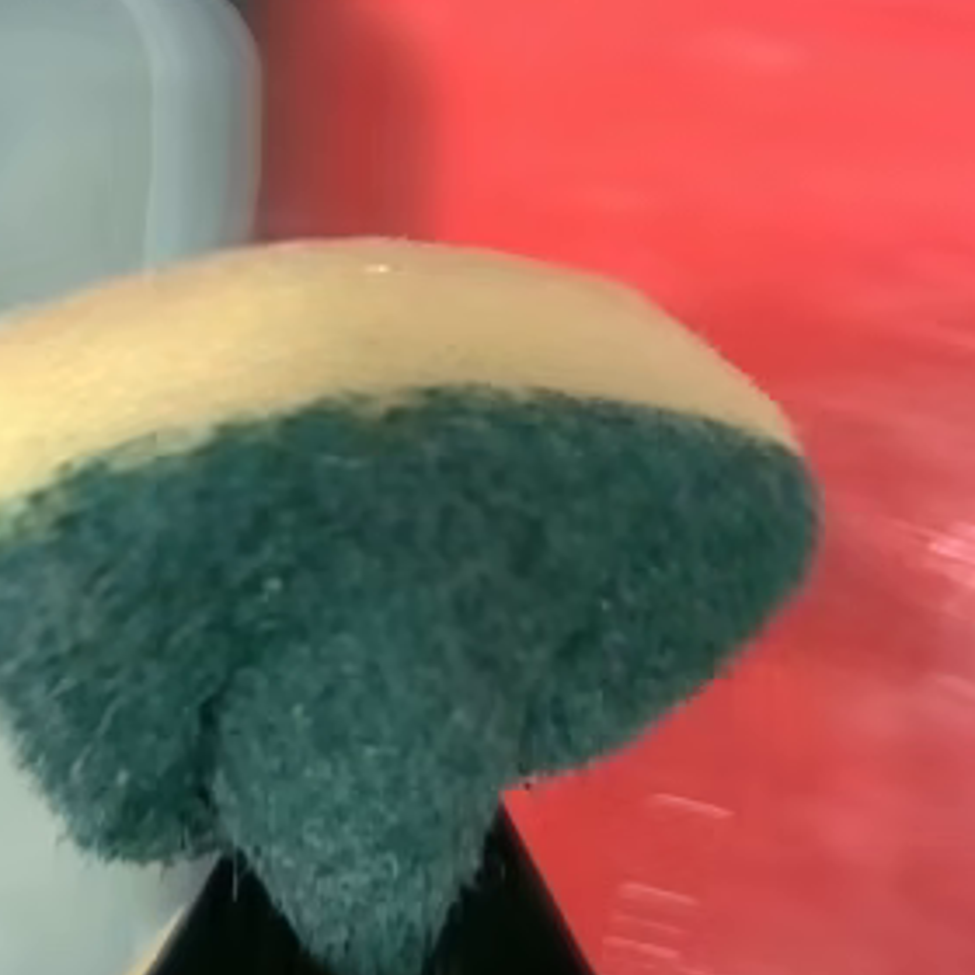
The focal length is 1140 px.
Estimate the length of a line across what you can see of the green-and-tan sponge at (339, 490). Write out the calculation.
True span: about 5.2 cm
Edge pixels: (47, 791), (554, 269)
Span in the image = sqrt((554 - 47)^2 + (791 - 269)^2) = 728 px
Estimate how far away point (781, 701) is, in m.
0.17
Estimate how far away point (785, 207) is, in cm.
16.7
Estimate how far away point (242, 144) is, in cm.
15.7
